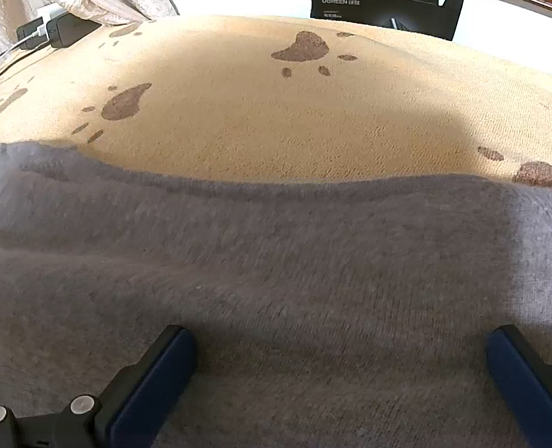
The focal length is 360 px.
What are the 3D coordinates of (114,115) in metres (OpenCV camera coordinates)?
(-0.113, -0.073, 0.220)

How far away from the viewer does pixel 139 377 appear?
0.084m

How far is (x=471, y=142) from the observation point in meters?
0.157

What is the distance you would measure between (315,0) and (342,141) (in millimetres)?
156

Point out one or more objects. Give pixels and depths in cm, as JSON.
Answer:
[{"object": "grey sweater", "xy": [335, 281], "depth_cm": 12.0}, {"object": "paw-print blanket", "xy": [277, 96], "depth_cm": 20.0}]

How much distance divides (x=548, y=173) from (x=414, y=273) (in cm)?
9.9

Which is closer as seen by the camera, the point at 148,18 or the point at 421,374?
the point at 421,374

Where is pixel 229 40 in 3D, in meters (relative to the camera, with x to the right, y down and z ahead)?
(-0.043, -0.148, 0.263)

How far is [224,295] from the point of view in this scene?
12.1 centimetres

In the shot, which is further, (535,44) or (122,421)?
(535,44)

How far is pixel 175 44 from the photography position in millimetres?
277

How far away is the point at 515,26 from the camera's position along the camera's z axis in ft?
0.640

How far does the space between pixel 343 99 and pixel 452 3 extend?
0.127 meters

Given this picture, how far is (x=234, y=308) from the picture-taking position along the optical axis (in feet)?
0.385

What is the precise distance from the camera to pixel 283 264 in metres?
0.127

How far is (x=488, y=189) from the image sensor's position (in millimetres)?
126

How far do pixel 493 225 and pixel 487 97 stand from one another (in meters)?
0.110

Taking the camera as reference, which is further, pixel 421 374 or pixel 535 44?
pixel 535 44
